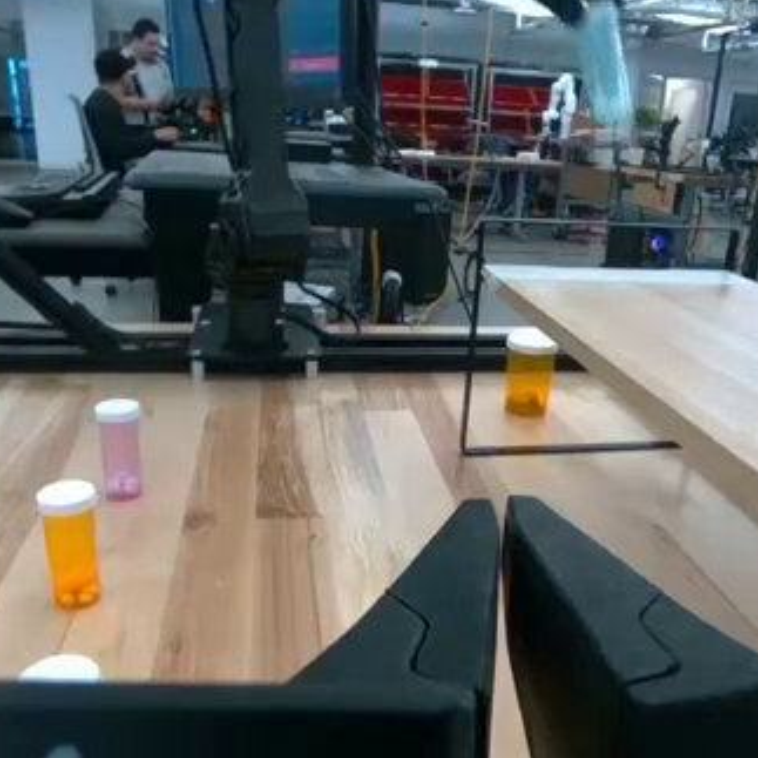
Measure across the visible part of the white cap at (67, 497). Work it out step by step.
Real size ≈ 2.8 cm
Endpoints: (36, 497), (97, 497)
Size in the image = 97 - 36 = 61 px
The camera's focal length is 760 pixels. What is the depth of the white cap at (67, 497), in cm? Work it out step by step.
Distance = focal length · real size / size in the image = 760 · 2.8 / 61 = 34.9 cm
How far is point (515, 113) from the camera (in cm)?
382.8
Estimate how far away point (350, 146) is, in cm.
136.7
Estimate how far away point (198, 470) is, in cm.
53.9
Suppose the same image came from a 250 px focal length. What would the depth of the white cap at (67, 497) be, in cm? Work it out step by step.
Distance = focal length · real size / size in the image = 250 · 2.8 / 61 = 11.5 cm
